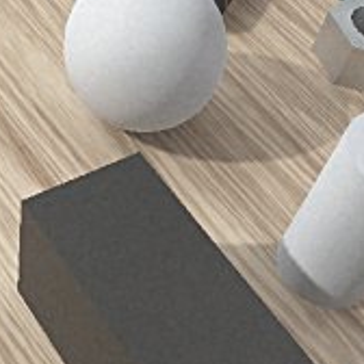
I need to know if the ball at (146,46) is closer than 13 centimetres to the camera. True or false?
false

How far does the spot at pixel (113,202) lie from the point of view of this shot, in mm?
Approximately 176 millimetres.

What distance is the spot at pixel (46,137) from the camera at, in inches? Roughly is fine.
It's 10 inches away.

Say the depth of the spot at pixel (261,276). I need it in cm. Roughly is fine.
Estimated at 23 centimetres.

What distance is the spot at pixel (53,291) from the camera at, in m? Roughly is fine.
Depth: 0.18 metres.

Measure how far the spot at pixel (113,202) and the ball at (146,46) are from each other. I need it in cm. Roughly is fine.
6 centimetres or so.

